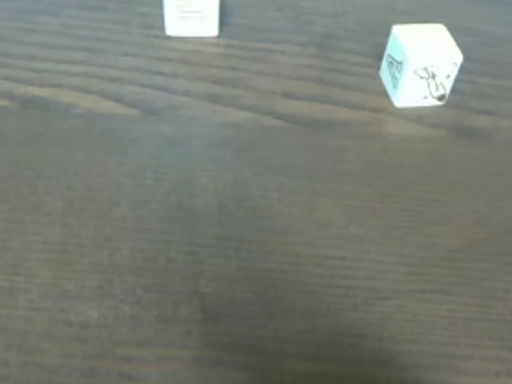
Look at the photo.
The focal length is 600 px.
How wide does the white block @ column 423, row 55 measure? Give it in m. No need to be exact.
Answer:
0.04 m
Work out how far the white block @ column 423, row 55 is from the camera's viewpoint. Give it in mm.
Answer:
296 mm
